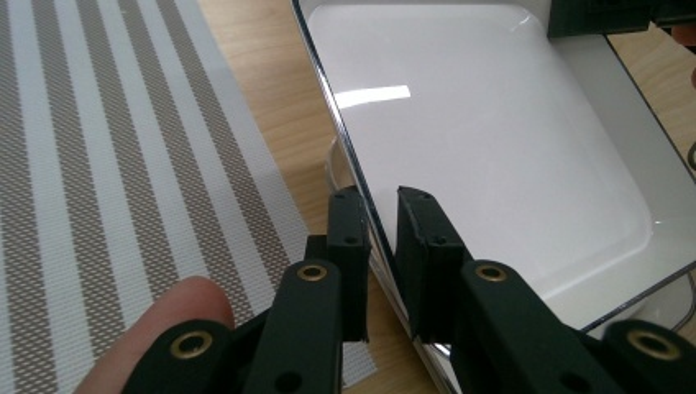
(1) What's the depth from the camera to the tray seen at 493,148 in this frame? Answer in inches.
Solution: 6.2 in
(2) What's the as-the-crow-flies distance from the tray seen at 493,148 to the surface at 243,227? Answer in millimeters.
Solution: 118 mm
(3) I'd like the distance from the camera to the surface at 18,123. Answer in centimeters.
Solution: 16.6 cm
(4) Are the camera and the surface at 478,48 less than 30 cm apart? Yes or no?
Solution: yes
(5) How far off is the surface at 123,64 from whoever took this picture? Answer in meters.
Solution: 0.200 m
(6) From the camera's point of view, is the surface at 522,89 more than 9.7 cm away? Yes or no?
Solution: yes
